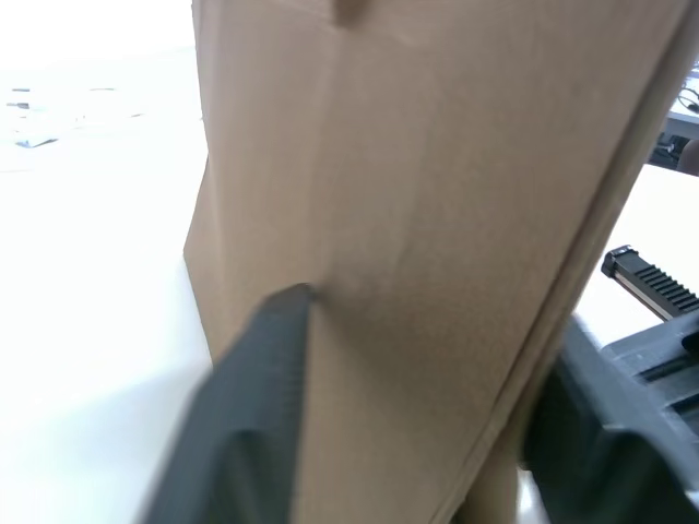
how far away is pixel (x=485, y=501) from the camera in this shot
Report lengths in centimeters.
7 centimeters or so.
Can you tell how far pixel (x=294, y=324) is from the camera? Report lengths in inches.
Roughly 3 inches from the viewpoint.
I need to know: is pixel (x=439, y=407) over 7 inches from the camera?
No
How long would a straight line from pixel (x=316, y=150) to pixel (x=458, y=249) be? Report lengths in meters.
Close to 0.04 meters.
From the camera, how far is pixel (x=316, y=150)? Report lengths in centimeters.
10 centimeters or so.
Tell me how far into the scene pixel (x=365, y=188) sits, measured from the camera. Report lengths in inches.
That's 3 inches.
